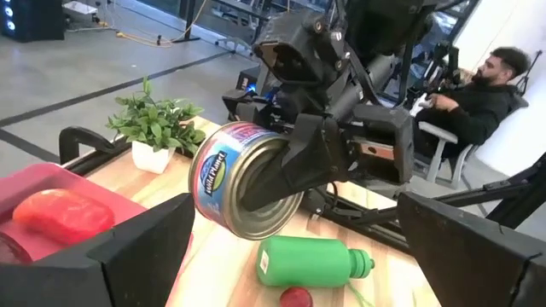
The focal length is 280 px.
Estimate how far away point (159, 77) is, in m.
3.02
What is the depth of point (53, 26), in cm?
287.9
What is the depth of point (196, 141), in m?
0.51
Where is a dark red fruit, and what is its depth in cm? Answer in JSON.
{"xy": [293, 293], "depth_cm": 37.7}
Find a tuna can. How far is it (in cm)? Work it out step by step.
Location: (234, 154)
Endpoints: (224, 226), (271, 131)
Span in the image = sqrt((271 - 224)**2 + (226 - 131)**2) = 106 px
True span ~ 7.3 cm
Depth = focal length * true span / span in the image = 280 * 7.3 / 106 = 19.3 cm
